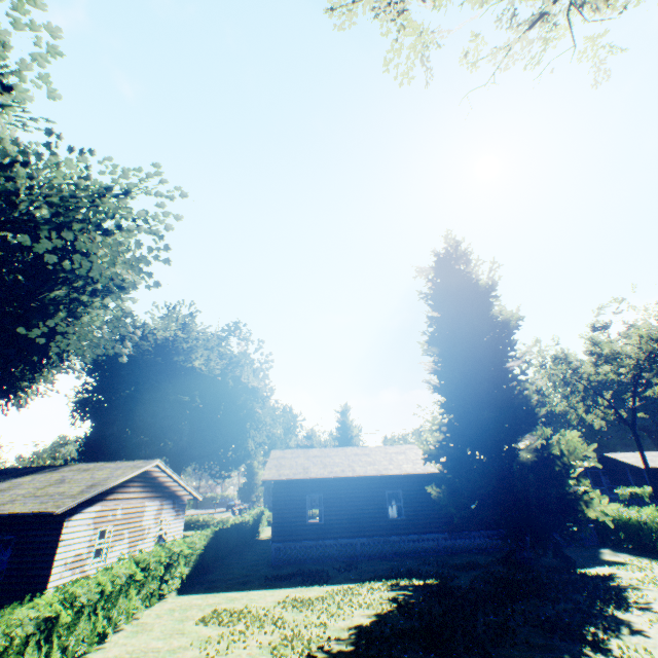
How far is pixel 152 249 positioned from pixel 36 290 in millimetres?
5016

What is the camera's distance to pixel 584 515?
15922 mm

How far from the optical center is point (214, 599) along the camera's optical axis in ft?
44.2

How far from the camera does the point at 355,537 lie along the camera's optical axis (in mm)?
19734

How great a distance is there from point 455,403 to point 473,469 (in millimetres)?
3819

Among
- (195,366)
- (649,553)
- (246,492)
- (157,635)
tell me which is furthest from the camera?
(246,492)

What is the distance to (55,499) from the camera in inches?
559

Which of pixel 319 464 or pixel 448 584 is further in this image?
pixel 319 464

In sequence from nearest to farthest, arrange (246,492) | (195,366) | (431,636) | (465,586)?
(431,636) < (465,586) < (195,366) < (246,492)

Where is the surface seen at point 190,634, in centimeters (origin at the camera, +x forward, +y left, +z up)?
(1029, 432, -957)

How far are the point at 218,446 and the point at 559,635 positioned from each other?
34.1 m

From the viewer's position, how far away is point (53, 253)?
13.5 meters

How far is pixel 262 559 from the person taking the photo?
20562 mm

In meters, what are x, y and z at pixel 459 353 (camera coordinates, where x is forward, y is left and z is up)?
(19.09, -7.55, -1.40)

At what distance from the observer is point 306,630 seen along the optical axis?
10.2m

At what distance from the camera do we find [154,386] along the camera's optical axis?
30.2 meters

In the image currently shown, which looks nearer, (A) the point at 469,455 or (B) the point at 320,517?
(A) the point at 469,455

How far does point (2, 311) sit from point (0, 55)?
10738mm

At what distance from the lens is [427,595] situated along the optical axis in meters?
12.8

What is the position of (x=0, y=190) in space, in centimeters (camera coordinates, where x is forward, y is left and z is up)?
(1165, 1163, 490)

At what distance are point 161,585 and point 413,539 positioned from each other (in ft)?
45.2

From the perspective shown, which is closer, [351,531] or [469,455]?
[469,455]

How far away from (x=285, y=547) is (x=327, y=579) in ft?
15.2
